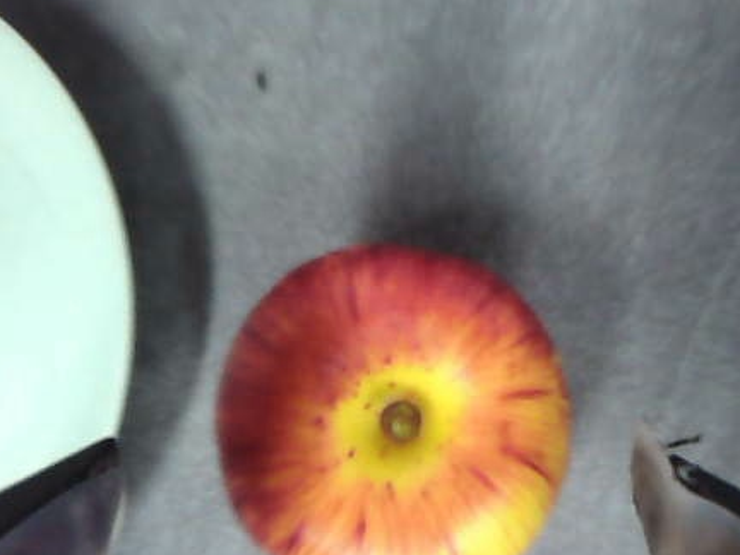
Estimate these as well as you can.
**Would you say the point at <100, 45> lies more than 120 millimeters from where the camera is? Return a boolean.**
true

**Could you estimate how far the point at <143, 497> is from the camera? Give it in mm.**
The range from the camera to the point at <143, 497> is 208 millimeters.

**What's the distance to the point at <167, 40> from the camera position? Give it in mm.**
The point at <167, 40> appears at a camera distance of 220 millimeters.

